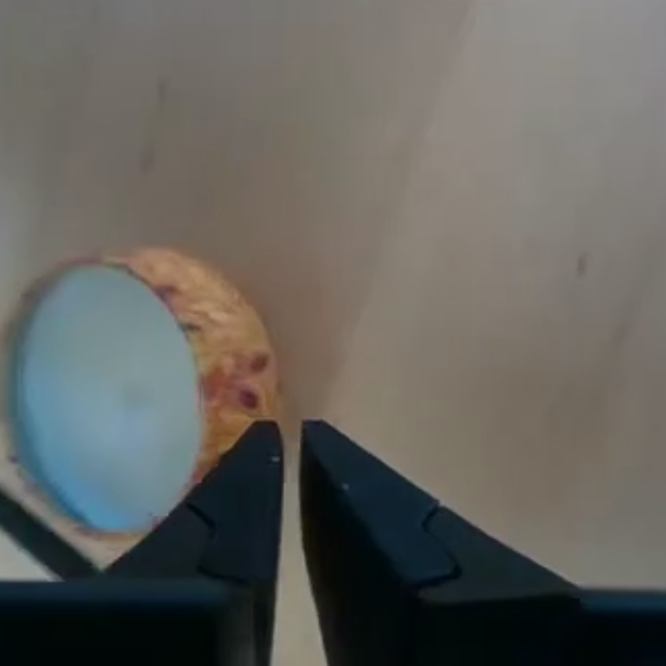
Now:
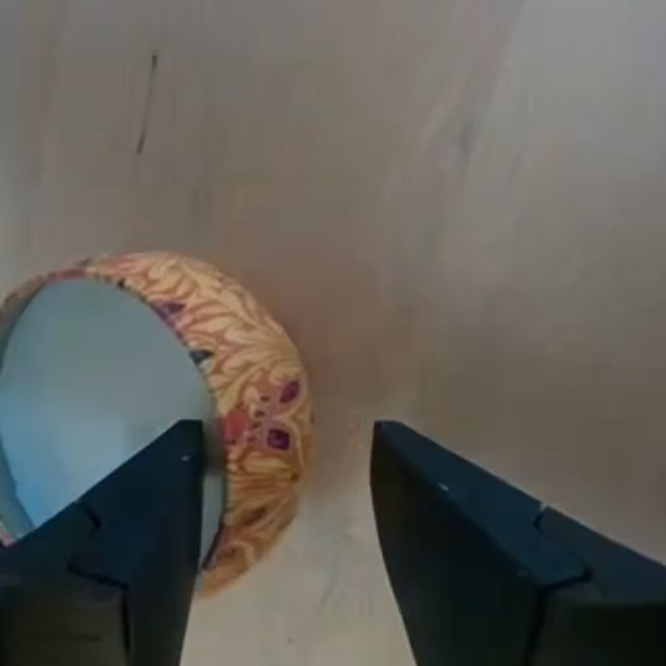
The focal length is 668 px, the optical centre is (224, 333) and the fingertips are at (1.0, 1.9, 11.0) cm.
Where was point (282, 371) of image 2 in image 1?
[254, 345]
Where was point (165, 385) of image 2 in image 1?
[159, 353]
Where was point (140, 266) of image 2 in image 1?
[145, 257]
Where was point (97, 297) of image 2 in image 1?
[110, 280]
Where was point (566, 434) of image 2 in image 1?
[468, 404]
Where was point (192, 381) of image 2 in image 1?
[181, 349]
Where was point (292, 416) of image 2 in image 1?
[260, 382]
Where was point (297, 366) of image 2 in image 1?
[265, 342]
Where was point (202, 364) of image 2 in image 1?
[190, 336]
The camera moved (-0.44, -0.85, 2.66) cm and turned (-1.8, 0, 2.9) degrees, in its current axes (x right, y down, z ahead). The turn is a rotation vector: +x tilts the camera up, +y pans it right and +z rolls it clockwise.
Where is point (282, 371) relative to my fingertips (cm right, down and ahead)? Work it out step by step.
Match in image 1: (254, 345)
Lens distortion: small
Corrected for the turn = (254, 345) rotated by (1.8, 0, -2.9) degrees = (254, 322)
Disparity in y = 322 - 371 = -49 px
Pixels from centre = 322 - 333 = -11 px
Depth = (focal length × move down - pixels from centre × move ahead) / disparity = (668 × (-0.85) - (-11) × 2.66) / (-49) = (-567.8 - (-29.26)) / (-49) = -538.54 / (-49) = 11.0 cm
Right of the camera = (x - centre x) × depth / focal length = (282 - 224) × 11.0 / 668 = 1.0 cm
Down from the camera = (y - centre y) × depth / focal length = (371 - 333) × 11.0 / 668 = 0.6 cm
From the fingertips = (right, down, depth) - fingertips = (1.0, 0.6, 11.0) - (1.0, 1.9, 11.0) = (0.0, -1.3, 0.0) cm
Between the fingers? maybe
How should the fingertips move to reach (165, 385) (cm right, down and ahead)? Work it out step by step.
Match in image 1: (159, 353)
Lens distortion: small
Corrected for the turn = (159, 353) rotated by (1.8, 0, -2.9) degrees = (160, 335)
Disparity in y = 335 - 385 = -50 px
Pixels from centre = 335 - 333 = 2 px
Depth = (focal length × move down - pixels from centre × move ahead) / disparity = (668 × (-0.85) - 2 × 2.66) / (-50) = (-567.8 - 5.32) / (-50) = -573.12 / (-50) = 11.5 cm
Right of the camera = (x - centre x) × depth / focal length = (165 - 224) × 11.5 / 668 = -1.0 cm
Down from the camera = (y - centre y) × depth / focal length = (385 - 333) × 11.5 / 668 = 0.9 cm
From the fingertips = (right, down, depth) - fingertips = (-1.0, 0.9, 11.5) - (1.0, 1.9, 11.0) = (-2.0, -1.0, 0.5) cm
Between the fingers? maybe
